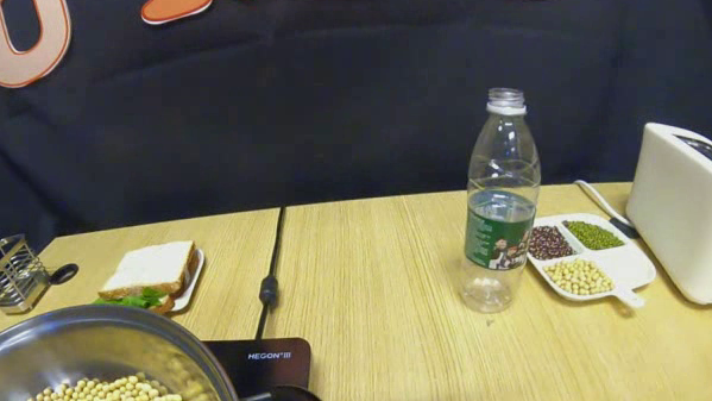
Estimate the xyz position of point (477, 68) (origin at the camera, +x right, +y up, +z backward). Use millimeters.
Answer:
(199, 239, -550)

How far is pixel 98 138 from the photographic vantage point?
0.528m

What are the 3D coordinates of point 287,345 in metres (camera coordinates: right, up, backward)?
(-0.048, -0.121, -0.258)

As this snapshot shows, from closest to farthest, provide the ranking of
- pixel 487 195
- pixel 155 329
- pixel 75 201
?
1. pixel 155 329
2. pixel 487 195
3. pixel 75 201

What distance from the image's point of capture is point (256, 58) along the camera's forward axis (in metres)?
0.523

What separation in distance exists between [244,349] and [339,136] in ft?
1.387

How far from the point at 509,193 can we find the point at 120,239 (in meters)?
0.578

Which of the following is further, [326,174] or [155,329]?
[326,174]

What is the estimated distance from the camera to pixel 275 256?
1.531ft

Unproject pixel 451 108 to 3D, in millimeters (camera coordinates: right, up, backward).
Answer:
(155, 167, -581)

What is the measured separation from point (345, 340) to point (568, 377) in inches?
8.32

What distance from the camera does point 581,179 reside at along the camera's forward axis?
641 mm

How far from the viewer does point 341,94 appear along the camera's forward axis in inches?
22.18

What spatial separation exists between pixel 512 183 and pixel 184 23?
19.74 inches

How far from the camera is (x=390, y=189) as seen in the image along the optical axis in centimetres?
64.6

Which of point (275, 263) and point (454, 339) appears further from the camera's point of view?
point (275, 263)

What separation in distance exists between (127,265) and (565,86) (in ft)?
2.408

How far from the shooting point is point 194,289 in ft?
1.339

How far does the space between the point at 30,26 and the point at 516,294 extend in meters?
0.800

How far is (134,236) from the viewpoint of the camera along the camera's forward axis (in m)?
0.555

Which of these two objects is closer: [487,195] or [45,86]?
[487,195]

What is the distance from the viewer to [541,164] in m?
0.628

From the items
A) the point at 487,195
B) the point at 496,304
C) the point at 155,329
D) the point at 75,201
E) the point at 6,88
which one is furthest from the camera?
the point at 75,201
